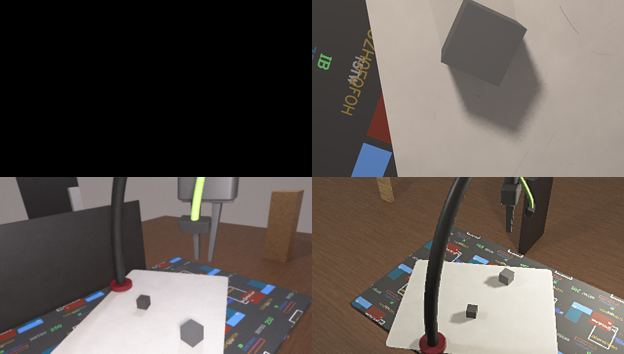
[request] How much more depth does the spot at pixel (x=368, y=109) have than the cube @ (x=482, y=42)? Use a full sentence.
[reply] In this image, the spot at pixel (x=368, y=109) is behind the cube @ (x=482, y=42) by roughly 5.6 cm.
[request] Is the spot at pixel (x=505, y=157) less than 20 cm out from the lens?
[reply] Nope.
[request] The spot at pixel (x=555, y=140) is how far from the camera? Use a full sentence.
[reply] The range from the camera to the spot at pixel (x=555, y=140) is 34.2 cm.
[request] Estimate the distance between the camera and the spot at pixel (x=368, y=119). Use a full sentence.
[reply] The camera sees the spot at pixel (x=368, y=119) at a depth of 32.8 cm.
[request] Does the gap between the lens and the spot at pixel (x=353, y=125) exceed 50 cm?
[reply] Nope.
